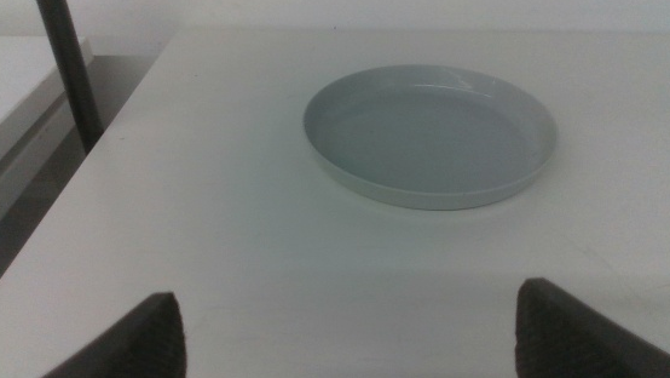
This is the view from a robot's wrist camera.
Compute the depth of the spot at pixel (x=495, y=84) in camera coordinates.
[a] 31.2 in
[b] 17.9 in
b
Give me the depth of the spot at pixel (x=208, y=284).
[a] 6.3 in
[b] 11.9 in
b
Which is farther away in this picture, the spot at pixel (x=656, y=325) or the spot at pixel (x=334, y=170)?
[a] the spot at pixel (x=656, y=325)
[b] the spot at pixel (x=334, y=170)
b
Give me the range from the camera to the spot at pixel (x=301, y=291).
[a] 11.7 in
[b] 7.7 in
a
Along the viewing direction, how far away is the spot at pixel (x=264, y=36)?
[a] 11.3 in
[b] 23.3 in
[c] 47.9 in
b
The spot at pixel (x=119, y=291) is how far from the camera?
[a] 21.0 in
[b] 11.8 in
b
Estimate, in the real 3D scene, the distance from the spot at pixel (x=301, y=291) to the spot at pixel (x=119, y=291).
[a] 3.9 in
[b] 2.5 in
a
